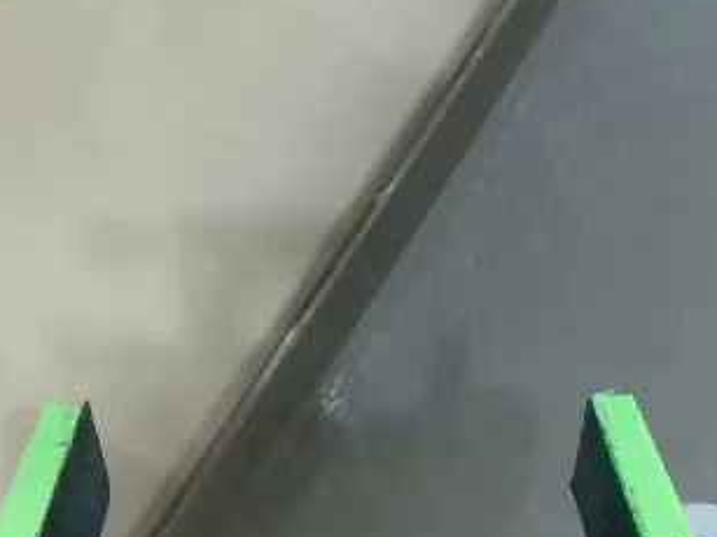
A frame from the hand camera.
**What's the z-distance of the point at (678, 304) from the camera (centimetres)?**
27.1 centimetres

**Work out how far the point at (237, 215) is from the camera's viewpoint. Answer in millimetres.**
247 millimetres

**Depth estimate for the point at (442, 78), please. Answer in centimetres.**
26.0 centimetres

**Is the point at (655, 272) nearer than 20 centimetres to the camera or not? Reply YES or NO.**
NO

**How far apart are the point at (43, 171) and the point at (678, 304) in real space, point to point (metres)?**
0.207 metres

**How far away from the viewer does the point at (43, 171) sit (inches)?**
9.4 inches

